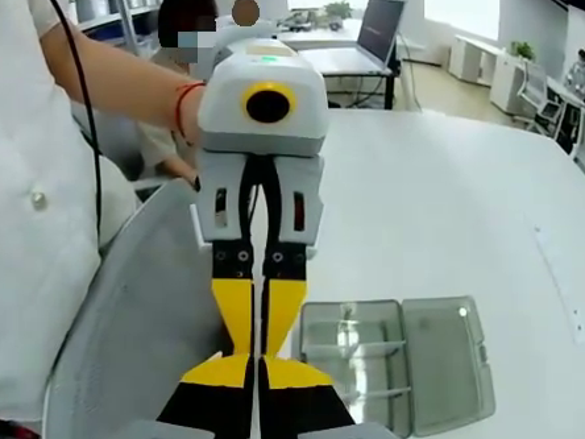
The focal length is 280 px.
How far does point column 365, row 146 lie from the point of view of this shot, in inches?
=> 24.2 in
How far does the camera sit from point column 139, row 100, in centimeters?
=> 25.2 cm
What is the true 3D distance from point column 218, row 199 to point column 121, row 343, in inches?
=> 7.4 in
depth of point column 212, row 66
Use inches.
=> 5.5 in
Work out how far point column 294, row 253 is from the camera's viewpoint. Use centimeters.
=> 15.4 cm
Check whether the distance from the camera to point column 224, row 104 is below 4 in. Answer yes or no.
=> no
